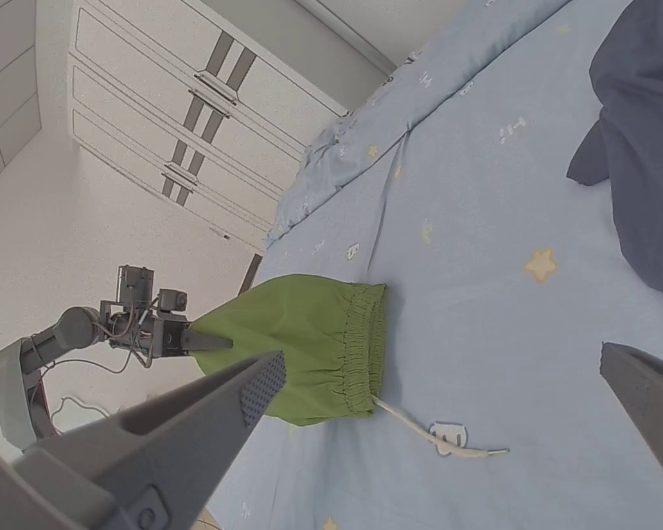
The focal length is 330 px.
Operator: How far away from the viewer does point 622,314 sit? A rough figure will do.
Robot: Approximately 197 mm.
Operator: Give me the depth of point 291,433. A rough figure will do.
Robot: Approximately 593 mm.
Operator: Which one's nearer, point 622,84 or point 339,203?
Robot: Point 622,84.
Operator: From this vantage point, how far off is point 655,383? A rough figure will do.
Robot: Approximately 51 mm.
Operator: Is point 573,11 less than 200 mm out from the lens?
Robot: No.
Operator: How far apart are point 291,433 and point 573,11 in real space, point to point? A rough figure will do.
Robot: Approximately 906 mm.
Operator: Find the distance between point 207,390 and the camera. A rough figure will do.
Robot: Approximately 81 mm.
